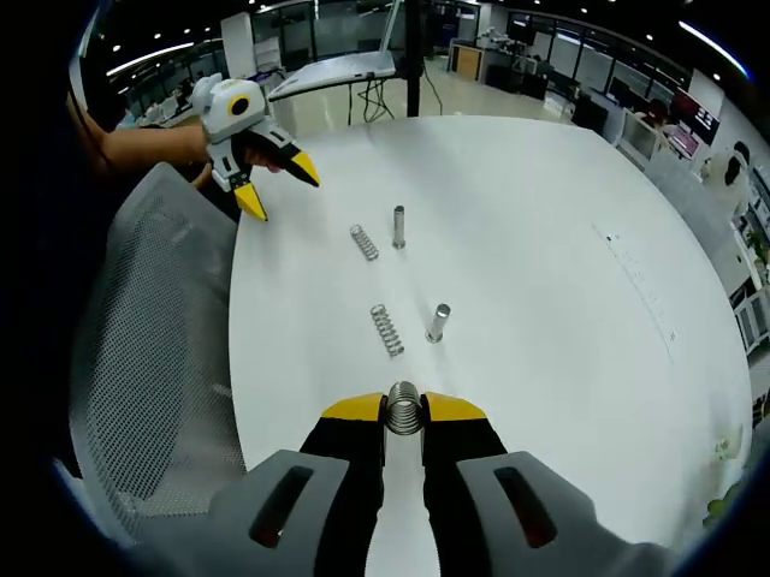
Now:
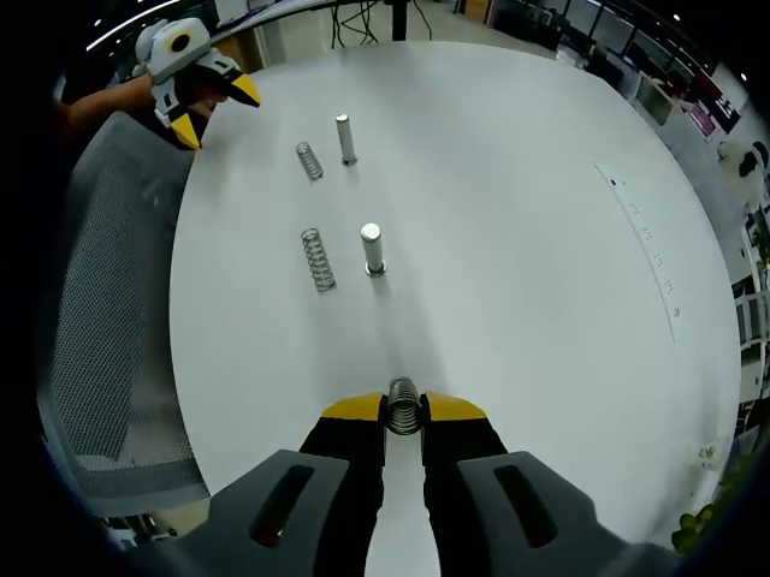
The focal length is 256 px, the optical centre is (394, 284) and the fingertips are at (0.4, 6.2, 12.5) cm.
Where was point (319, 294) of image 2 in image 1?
[390, 357]
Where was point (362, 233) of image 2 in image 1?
[437, 314]
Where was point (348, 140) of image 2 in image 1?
[401, 226]
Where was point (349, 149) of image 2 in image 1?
[400, 234]
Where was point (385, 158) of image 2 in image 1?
[424, 237]
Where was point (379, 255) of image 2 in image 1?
[440, 327]
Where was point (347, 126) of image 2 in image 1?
[401, 215]
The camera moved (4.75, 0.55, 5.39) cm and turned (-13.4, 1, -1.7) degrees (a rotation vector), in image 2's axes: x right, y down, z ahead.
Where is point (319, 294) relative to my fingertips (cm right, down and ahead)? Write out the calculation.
In image 1: (390, 357)
Lens distortion: small
Corrected for the turn = (390, 357) rotated by (13.4, -1, 1.7) degrees = (385, 295)
Disparity in x = 385 - 319 = 66 px
Pixels from centre = 385 - 394 = -9 px
Depth = (focal length * move right - pixels from centre * move ahead) / disparity = (256 * 4.75 - (-9) * 5.39) / 66 = (1216 - (-48.51)) / 66 = 1264.51 / 66 = 19.2 cm
Right of the camera ≈ -5.8 cm
Down from the camera ≈ 0.8 cm
Offset = (right, down, depth) - fingertips = (-5.8, 0.8, 19.2) - (0.4, 6.2, 12.5) = (-6.2, -5.4, 6.7) cm
Between the fingers? no
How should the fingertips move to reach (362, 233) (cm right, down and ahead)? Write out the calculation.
In image 1: (437, 314)
Lens distortion: small
Corrected for the turn = (437, 314) rotated by (13.4, -1, 1.7) degrees = (432, 255)
Disparity in x = 432 - 362 = 70 px
Pixels from centre = 432 - 394 = 38 px
Depth = (focal length * move right - pixels from centre * move ahead) / disparity = (256 * 4.75 - 38 * 5.39) / 70 = (1216 - 204.82) / 70 = 1011.18 / 70 = 14.4 cm
Right of the camera = (x - centre x) * depth / focal length = (362 - 394) * 14.4 / 256 = -1.8 cm
Down from the camera = (y - centre y) * depth / focal length = (233 - 284) * 14.4 / 256 = -2.9 cm
Offset = (right, down, depth) - fingertips = (-1.8, -2.9, 14.4) - (0.4, 6.2, 12.5) = (-2.2, -9.1, 1.9) cm
Between the fingers? no
